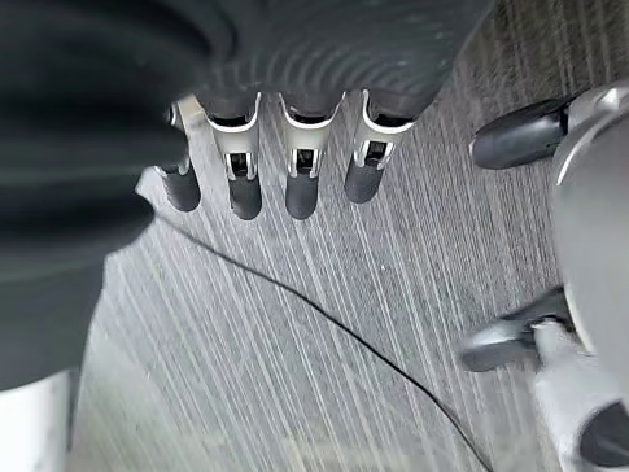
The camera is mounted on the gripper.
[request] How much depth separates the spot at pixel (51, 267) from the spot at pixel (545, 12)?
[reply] The distance from the camera to the spot at pixel (545, 12) exceeds that to the spot at pixel (51, 267) by 19.2 inches.
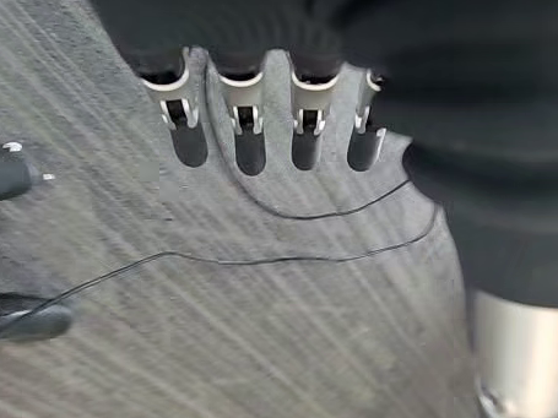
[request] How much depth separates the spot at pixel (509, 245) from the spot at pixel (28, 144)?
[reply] The distance from the camera to the spot at pixel (28, 144) exceeds that to the spot at pixel (509, 245) by 20.6 inches.
